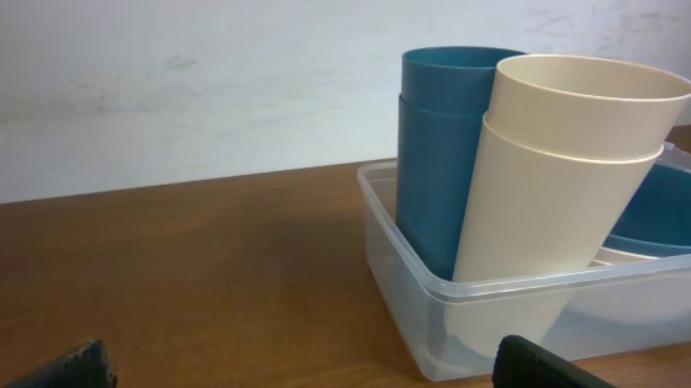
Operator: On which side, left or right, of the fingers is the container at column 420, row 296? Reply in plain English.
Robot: Confirmed: right.
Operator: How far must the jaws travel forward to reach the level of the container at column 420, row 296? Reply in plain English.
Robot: The container at column 420, row 296 is 13 cm ahead.
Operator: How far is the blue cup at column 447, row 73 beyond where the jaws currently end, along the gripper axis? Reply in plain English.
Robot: 20 cm from the fingertips.
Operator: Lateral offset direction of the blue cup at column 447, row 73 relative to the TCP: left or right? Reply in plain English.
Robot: Confirmed: right.
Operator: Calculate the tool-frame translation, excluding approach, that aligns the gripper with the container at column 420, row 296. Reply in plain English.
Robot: The gripper should go 7 cm right and 8 cm down.
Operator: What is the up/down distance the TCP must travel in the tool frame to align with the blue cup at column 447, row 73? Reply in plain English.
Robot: Move 4 cm up.
